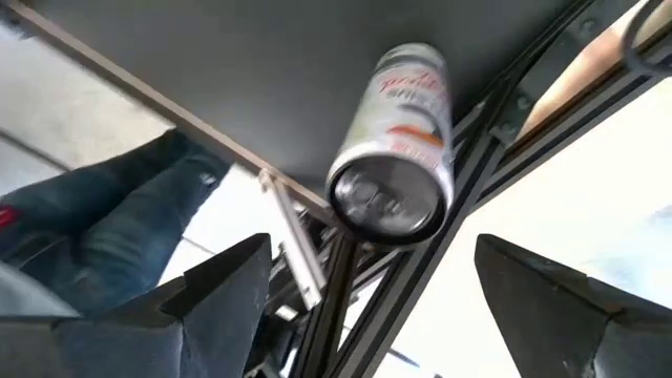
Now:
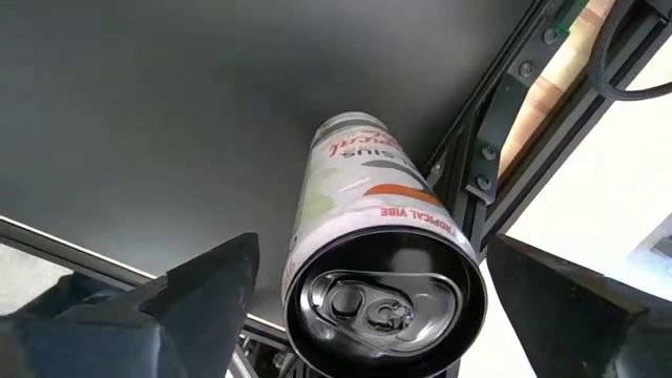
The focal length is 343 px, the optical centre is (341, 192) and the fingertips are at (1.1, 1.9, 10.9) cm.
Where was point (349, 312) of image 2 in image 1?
[364, 200]
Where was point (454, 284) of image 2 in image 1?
[430, 199]
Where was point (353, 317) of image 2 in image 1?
[366, 203]
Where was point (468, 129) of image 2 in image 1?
[515, 77]
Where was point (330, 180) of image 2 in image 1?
[372, 112]
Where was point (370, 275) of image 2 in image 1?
[380, 180]
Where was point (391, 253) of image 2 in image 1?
[396, 171]
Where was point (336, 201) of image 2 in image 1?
[369, 130]
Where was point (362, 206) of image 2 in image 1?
[383, 139]
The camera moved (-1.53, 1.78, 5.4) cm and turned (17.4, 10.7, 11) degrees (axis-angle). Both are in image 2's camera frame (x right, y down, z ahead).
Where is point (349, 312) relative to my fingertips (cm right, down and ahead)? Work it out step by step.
In image 1: (364, 200)
Lens distortion: small
Without the rotation = (364, 200) rotated by (-17.4, -10.7, -11) degrees = (311, 310)
Disparity in x = 311 − 349 = -38 px
Pixels from centre = 311 − 341 = -30 px
Depth = (focal length × move right − pixels from centre × move ahead) / disparity = (343 × (-1.53) − (-30) × 5.4) / (-38) = (-524.79 − (-162)) / (-38) = -362.79 / (-38) = 9.5 cm
Right of the camera = (x − centre x) × depth / focal length = (349 − 341) × 9.5 / 343 = 0.2 cm
Down from the camera = (y − centre y) × depth / focal length = (312 − 192) × 9.5 / 343 = 3.3 cm
From the fingertips = (right, down, depth) − fingertips = (0.2, 3.3, 9.5) − (1.1, 1.9, 10.9) = (-0.9, 1.4, -1.4) cm
Between the fingers? yes
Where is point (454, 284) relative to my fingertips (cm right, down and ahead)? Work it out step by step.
In image 1: (430, 199)
Lens distortion: small
Without the rotation = (430, 199) rotated by (-17.4, -10.7, -11) degrees = (376, 293)
Disparity in x = 376 − 454 = -78 px
Pixels from centre = 376 − 341 = 35 px
Depth = (focal length × move right − pixels from centre × move ahead) / disparity = (343 × (-1.53) − 35 × 5.4) / (-78) = (-524.79 − 189) / (-78) = -713.79 / (-78) = 9.2 cm
Right of the camera = (x − centre x) × depth / focal length = (454 − 341) × 9.2 / 343 = 3.0 cm
Down from the camera = (y − centre y) × depth / focal length = (284 − 192) × 9.2 / 343 = 2.5 cm
From the fingertips = (right, down, depth) − fingertips = (3.0, 2.5, 9.2) − (1.1, 1.9, 10.9) = (1.9, 0.6, -1.7) cm
Between the fingers? yes
